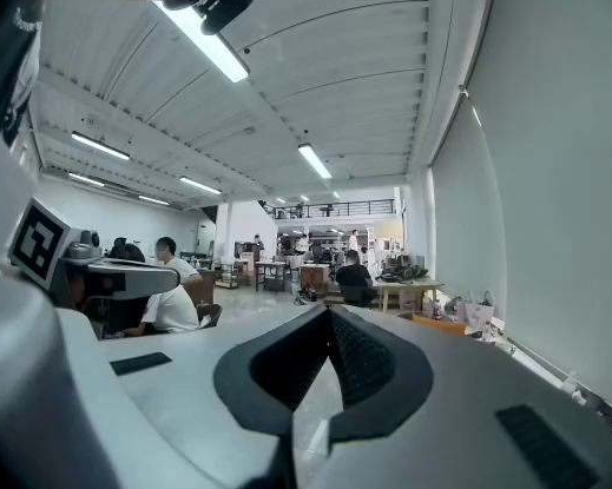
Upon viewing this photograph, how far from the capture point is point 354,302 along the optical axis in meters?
2.50

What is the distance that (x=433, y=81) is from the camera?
3.303ft

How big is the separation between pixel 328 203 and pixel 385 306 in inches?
146.58

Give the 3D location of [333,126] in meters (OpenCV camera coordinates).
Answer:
(0.351, -1.635, 2.135)

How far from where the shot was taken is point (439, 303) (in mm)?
1395

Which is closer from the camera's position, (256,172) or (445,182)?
(445,182)

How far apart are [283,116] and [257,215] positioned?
3485 mm

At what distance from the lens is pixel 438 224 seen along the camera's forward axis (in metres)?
2.27

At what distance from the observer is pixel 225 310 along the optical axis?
3.09 metres

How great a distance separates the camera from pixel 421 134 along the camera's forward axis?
182.8 centimetres

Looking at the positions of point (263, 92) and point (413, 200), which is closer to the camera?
point (263, 92)

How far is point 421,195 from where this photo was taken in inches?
100.00

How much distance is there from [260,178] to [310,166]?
4.834 ft

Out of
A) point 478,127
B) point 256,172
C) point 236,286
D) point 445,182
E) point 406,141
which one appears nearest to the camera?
point 478,127

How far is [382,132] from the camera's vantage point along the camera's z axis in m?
2.15

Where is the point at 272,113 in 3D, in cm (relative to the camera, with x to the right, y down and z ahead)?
(-45.7, -162.2, 188.9)

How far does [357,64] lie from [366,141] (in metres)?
1.41

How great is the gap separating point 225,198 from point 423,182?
496.8 cm

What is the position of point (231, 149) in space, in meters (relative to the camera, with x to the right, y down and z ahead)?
(-1.376, -1.665, 2.844)

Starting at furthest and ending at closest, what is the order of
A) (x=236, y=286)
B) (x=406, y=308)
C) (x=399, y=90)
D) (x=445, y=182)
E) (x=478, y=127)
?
(x=236, y=286), (x=406, y=308), (x=445, y=182), (x=399, y=90), (x=478, y=127)

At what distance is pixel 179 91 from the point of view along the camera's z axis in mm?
1436

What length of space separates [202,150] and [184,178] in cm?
104.7

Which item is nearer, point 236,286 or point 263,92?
point 263,92
